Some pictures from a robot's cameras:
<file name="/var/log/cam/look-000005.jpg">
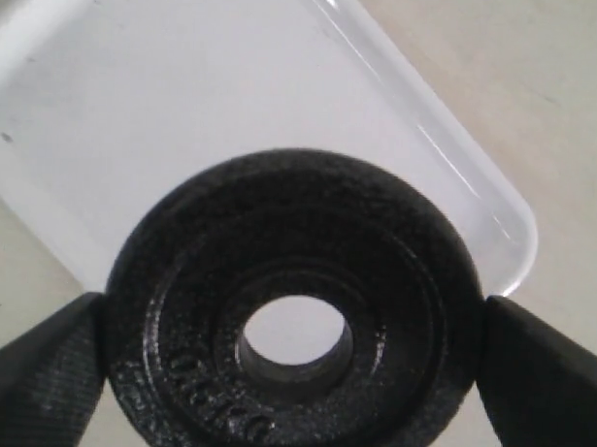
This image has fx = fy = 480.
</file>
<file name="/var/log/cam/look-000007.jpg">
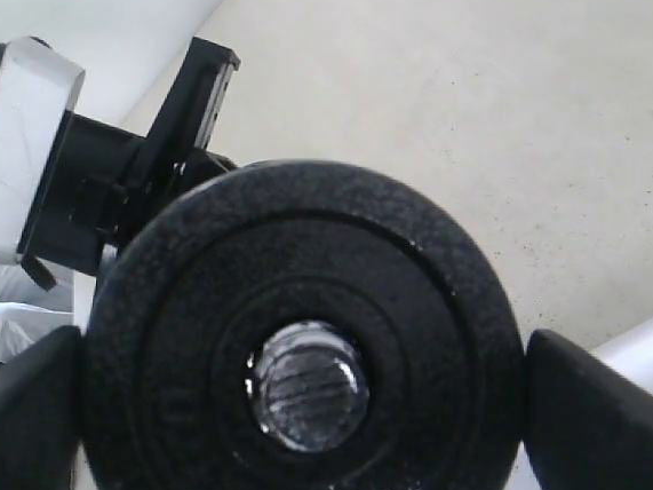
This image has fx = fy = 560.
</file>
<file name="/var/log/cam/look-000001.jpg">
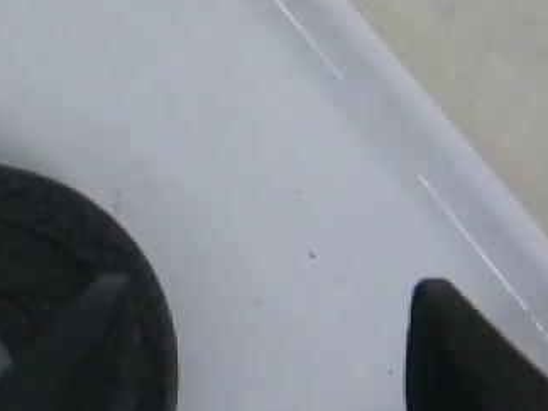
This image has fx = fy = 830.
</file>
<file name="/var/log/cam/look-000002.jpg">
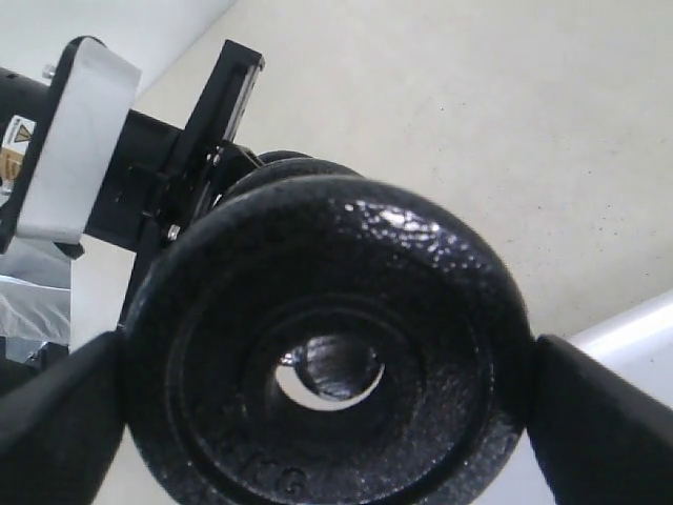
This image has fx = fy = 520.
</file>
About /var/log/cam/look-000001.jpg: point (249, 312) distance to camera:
20 cm
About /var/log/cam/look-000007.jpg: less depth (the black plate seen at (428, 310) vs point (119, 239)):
the black plate seen at (428, 310)
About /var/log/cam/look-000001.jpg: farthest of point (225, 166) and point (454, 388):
point (225, 166)
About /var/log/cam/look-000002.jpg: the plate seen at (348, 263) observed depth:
9 cm
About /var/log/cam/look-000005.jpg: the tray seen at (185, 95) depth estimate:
24 cm
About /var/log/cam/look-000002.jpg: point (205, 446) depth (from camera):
10 cm
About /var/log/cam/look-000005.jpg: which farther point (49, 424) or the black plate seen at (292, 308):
the black plate seen at (292, 308)
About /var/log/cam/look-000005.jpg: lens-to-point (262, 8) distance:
24 cm
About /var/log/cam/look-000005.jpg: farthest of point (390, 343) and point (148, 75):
point (148, 75)
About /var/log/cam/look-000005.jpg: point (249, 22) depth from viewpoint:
24 cm
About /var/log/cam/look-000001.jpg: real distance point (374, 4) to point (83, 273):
11 cm
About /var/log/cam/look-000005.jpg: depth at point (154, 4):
24 cm
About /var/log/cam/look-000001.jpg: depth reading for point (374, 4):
23 cm
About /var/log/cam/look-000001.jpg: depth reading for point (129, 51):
21 cm
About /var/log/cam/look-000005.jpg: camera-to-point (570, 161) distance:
25 cm
